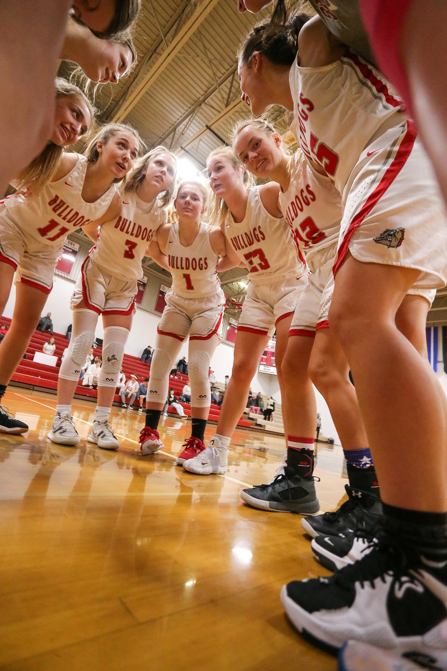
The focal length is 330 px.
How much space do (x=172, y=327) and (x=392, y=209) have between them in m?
1.60

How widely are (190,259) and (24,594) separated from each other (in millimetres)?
1869

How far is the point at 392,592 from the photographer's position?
45 centimetres

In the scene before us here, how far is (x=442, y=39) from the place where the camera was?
25 cm

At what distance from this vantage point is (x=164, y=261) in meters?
2.31

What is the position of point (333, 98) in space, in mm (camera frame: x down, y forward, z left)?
(-603, 828, -279)

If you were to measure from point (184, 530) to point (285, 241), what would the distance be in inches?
56.1

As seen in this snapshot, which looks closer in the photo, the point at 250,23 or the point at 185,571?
the point at 185,571

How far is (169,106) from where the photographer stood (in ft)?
24.4

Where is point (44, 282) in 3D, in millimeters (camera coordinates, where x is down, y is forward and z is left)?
(-287, 1772, 976)

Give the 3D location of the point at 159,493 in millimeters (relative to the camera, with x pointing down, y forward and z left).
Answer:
(508, 1047, 207)

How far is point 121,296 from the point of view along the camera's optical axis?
2.07 m

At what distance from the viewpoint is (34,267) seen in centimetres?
175

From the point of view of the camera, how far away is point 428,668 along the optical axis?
1.28ft

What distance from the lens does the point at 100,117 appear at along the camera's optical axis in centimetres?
801

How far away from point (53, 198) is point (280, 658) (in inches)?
75.7

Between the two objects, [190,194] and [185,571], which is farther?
[190,194]

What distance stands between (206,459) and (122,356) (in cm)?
86

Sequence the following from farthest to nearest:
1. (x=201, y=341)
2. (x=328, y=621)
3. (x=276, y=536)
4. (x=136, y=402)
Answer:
(x=136, y=402) → (x=201, y=341) → (x=276, y=536) → (x=328, y=621)

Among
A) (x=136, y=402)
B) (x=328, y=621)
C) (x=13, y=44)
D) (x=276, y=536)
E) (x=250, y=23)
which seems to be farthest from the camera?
(x=136, y=402)

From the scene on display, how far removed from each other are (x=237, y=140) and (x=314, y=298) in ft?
3.01

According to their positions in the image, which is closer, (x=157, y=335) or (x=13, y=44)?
(x=13, y=44)

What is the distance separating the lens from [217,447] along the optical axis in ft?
5.53
